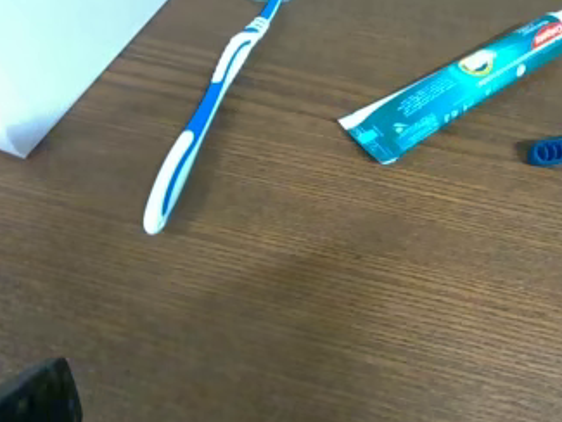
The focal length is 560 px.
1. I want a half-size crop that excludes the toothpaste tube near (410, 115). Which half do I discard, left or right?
right
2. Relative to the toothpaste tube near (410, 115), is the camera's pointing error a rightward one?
no
